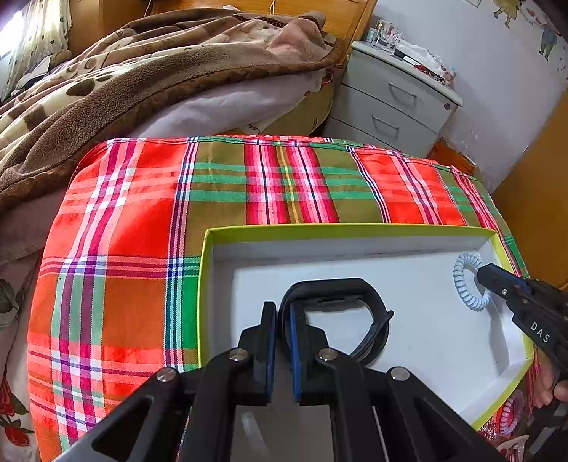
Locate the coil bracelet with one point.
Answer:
(460,281)

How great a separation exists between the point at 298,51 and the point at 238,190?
57.1 centimetres

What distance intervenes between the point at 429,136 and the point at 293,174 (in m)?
0.731

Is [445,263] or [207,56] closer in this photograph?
[445,263]

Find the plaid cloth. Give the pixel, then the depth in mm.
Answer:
(132, 229), 131 mm

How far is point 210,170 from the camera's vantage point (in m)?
0.174

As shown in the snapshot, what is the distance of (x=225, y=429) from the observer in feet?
0.133

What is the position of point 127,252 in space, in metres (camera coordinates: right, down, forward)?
(-0.098, 0.012, 0.123)

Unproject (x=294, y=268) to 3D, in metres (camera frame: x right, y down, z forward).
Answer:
(0.006, 0.023, 0.144)

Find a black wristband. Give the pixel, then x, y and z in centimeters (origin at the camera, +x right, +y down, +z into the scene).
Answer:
(360, 291), at (4.4, 3.4, 12.5)

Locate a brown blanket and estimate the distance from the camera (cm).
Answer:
(113, 84), 22.1 cm

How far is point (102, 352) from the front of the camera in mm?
89

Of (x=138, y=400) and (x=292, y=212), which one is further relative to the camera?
(x=292, y=212)

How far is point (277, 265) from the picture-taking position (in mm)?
143

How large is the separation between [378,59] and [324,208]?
2.282 ft

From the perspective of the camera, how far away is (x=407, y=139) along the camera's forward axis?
27.57 inches

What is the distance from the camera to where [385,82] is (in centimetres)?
59.5

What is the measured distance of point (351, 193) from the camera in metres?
0.190

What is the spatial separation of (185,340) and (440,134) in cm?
88.1

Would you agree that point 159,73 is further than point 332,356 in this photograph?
Yes

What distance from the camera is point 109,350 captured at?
9.1cm
